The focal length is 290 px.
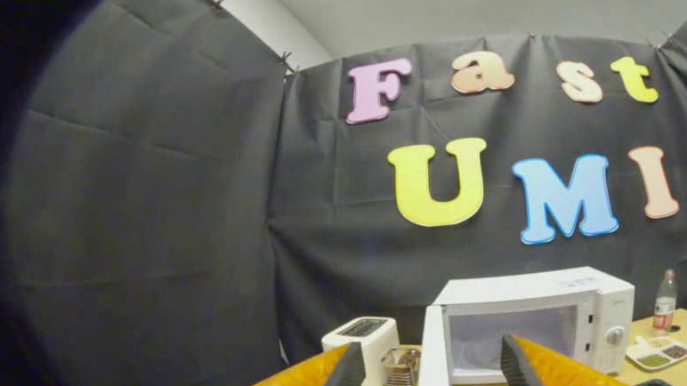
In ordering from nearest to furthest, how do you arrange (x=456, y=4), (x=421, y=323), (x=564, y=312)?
(x=564, y=312) < (x=421, y=323) < (x=456, y=4)

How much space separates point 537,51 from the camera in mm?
912

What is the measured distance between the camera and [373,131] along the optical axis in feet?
3.672

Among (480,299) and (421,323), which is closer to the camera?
(480,299)

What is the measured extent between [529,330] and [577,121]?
34.80 inches

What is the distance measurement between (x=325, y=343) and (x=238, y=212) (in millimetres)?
617

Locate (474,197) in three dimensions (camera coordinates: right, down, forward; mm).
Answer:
(431, 15, 868)

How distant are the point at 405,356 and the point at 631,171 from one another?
41.78 inches

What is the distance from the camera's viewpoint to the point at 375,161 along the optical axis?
1066 mm

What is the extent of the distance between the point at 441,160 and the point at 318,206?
0.497 metres

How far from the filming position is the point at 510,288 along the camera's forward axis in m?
0.546

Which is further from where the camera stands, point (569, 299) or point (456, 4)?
point (456, 4)

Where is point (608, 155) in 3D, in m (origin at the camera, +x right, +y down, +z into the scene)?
(0.930, -0.189, 0.690)

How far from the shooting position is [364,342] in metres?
0.571

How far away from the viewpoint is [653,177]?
1.884 ft

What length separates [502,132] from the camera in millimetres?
898

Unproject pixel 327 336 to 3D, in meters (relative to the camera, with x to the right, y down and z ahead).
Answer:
(-0.060, 0.390, 0.617)

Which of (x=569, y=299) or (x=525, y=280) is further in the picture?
(x=525, y=280)

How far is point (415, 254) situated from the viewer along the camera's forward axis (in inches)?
35.67

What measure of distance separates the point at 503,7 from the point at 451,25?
54.8 centimetres

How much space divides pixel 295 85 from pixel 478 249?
1.203m

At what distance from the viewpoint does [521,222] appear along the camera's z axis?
2.582ft

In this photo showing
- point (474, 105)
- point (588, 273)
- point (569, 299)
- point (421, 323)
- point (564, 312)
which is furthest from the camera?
point (474, 105)
